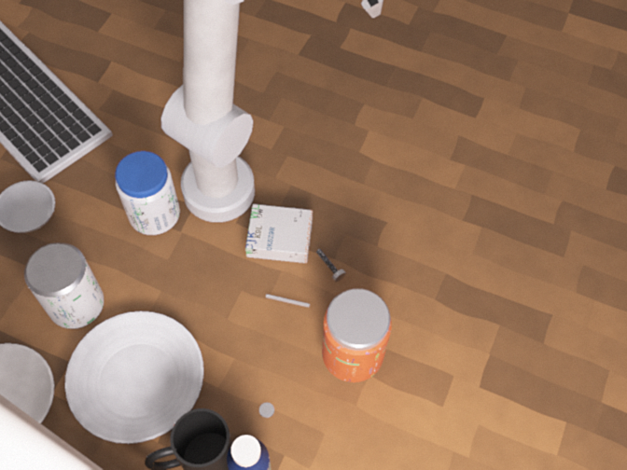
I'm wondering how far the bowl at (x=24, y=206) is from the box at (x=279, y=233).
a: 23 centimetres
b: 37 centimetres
b
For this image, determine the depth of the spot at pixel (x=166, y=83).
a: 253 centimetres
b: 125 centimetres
b
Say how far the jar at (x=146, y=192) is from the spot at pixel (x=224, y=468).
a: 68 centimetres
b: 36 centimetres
b
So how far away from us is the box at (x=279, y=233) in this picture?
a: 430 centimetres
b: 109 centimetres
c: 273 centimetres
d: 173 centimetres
b
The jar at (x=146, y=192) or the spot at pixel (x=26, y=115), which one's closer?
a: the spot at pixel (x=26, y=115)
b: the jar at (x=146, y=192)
b
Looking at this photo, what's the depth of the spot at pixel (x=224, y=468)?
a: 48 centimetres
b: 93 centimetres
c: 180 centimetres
b
